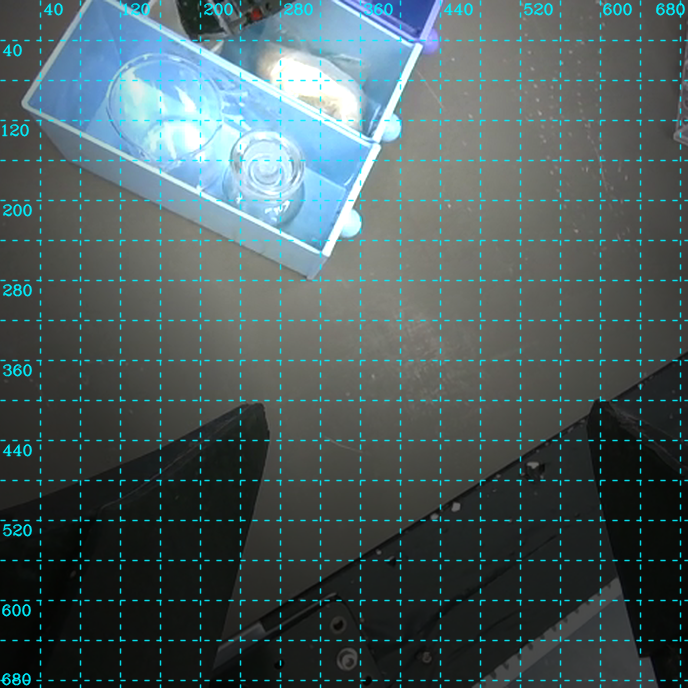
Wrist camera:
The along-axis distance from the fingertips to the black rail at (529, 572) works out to 0.05 m.
